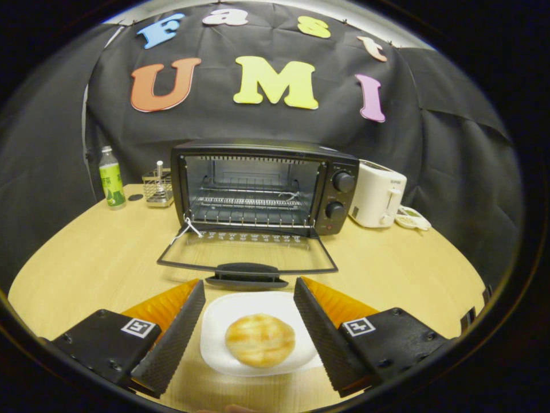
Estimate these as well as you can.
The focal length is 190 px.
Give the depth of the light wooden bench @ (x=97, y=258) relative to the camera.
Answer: 8.6 inches
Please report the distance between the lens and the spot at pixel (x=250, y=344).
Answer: 5.1 inches
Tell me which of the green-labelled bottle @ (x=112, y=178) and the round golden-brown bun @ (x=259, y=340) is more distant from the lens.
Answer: the green-labelled bottle
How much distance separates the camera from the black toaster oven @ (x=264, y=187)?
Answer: 20.1 inches
